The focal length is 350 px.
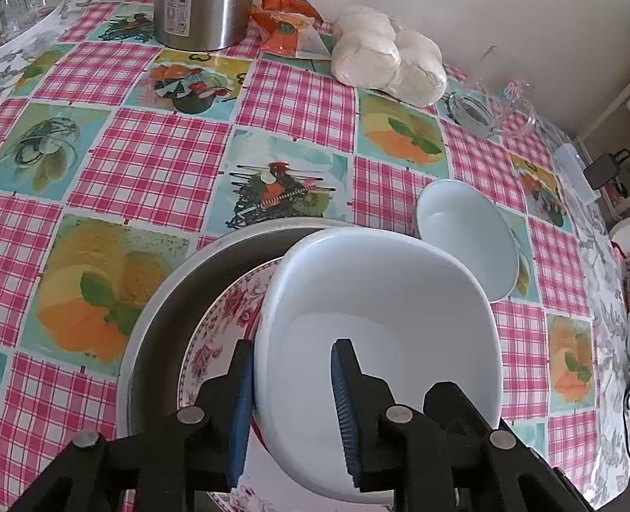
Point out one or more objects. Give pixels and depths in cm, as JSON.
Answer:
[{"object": "counter", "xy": [136, 155], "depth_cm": 27.1}, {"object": "square white bowl", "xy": [379, 325], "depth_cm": 17.3}]

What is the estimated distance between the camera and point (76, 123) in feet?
0.871

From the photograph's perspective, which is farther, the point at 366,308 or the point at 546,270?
the point at 546,270

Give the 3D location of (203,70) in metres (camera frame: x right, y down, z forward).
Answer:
(-0.123, -0.211, 0.339)

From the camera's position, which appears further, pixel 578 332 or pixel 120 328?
pixel 578 332

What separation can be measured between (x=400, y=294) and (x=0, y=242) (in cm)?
30.4

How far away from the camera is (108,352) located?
0.660 ft

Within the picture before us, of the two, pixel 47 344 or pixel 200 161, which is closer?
pixel 47 344

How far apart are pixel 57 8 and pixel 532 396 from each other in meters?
0.810

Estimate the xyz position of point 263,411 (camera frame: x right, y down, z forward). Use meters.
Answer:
(-0.015, 0.047, 0.096)

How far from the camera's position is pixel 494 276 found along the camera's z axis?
277 mm

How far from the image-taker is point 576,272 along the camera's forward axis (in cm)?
38.5

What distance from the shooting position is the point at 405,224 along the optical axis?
1.054 ft

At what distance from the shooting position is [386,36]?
35.2 centimetres

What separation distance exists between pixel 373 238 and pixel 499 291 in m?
0.179

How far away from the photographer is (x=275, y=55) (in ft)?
1.246

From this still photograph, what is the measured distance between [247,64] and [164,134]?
14.9cm

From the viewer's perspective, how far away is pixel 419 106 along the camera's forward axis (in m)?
0.406
